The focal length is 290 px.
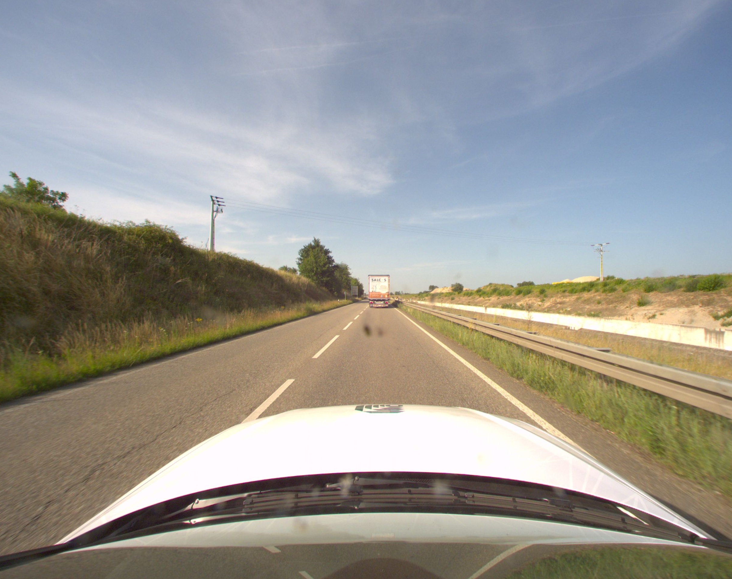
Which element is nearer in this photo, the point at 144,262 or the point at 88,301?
the point at 88,301

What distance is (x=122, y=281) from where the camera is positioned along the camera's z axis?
45.3ft

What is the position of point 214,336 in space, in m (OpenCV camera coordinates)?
(-5.33, 1.64, 10.48)

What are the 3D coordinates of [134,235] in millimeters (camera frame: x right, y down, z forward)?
(-14481, -3305, 18862)

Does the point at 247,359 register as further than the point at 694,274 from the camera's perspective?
No

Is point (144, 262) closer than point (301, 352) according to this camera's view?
No

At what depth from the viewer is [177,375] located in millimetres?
5996

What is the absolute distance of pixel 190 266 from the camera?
20.7 metres

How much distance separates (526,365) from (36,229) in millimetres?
18982

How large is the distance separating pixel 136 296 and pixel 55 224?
621 centimetres

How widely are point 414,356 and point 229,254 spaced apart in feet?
94.1

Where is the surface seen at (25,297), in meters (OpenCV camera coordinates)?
(-9.97, 0.23, 8.91)

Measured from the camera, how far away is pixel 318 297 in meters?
49.0

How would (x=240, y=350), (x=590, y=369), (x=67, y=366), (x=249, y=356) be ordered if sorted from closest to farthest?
(x=590, y=369) < (x=67, y=366) < (x=249, y=356) < (x=240, y=350)

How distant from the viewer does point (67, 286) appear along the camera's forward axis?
35.2 feet

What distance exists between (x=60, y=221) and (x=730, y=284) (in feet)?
237

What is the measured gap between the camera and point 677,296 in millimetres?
44646

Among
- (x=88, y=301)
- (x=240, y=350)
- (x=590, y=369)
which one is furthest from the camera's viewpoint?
(x=88, y=301)

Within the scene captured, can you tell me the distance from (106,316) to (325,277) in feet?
167

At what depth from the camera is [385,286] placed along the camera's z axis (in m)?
35.0

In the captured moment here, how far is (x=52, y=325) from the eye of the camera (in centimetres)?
881

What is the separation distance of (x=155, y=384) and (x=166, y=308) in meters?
10.7

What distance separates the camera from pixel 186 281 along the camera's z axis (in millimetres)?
15707
